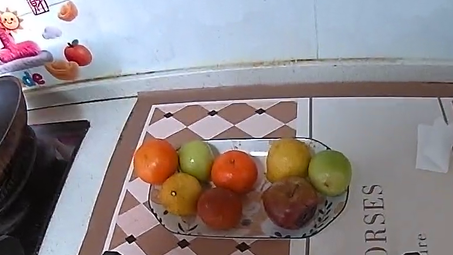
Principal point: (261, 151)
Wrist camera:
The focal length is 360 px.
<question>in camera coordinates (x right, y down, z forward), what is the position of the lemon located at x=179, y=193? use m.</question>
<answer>(-0.104, 0.047, 0.459)</answer>
